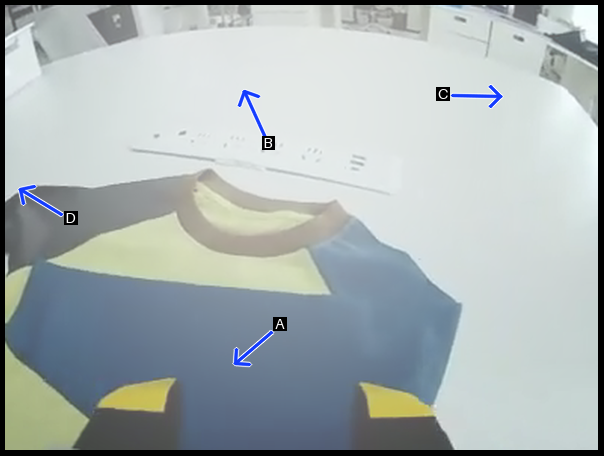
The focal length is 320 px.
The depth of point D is 11.6 in.
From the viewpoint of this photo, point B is 16.3 in away.
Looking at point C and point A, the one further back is point C.
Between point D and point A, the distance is 14.8 in.
